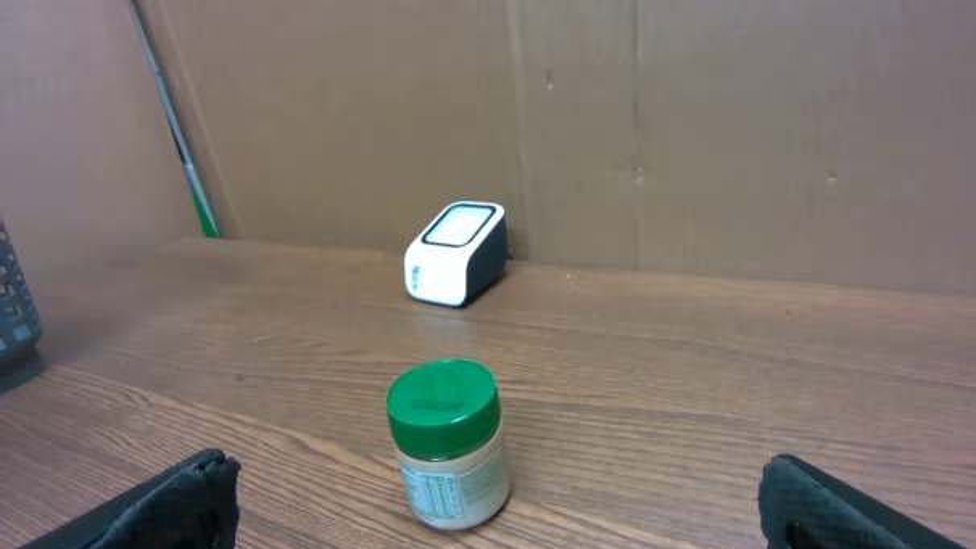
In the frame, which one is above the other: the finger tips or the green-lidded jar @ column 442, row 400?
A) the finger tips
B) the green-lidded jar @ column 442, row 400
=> B
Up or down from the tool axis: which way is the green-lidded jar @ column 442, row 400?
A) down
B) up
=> A
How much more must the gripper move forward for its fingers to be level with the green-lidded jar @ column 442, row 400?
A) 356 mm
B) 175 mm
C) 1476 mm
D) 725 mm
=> B
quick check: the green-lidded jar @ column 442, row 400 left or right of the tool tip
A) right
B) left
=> B
